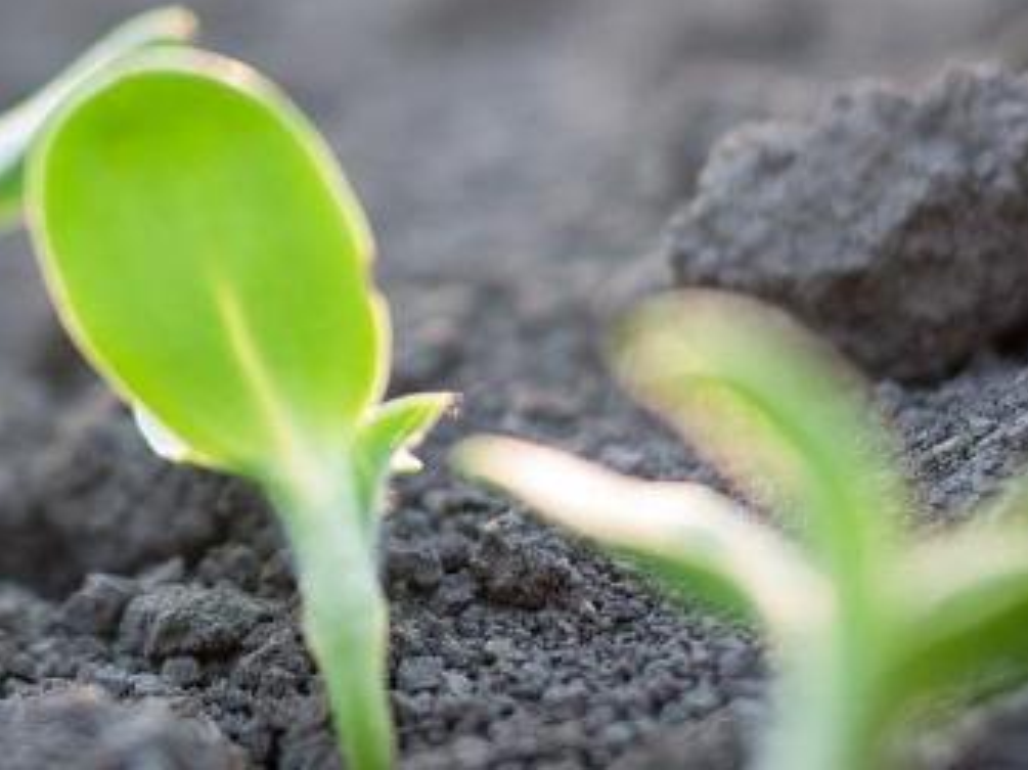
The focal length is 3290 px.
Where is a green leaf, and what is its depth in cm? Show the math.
Location: (213, 262)
Endpoints: (108, 75), (329, 473)
Size in pixels = sqrt((329 - 108)^2 + (473 - 75)^2) = 455 px
Real size ≈ 2.7 cm
Distance = focal length * real size / size in pixels = 3290 * 2.7 / 455 = 19.5 cm
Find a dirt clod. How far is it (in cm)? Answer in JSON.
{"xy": [897, 216], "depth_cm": 22.3}
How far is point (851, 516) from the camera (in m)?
0.170
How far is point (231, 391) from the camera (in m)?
0.193
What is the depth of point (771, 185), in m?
0.228
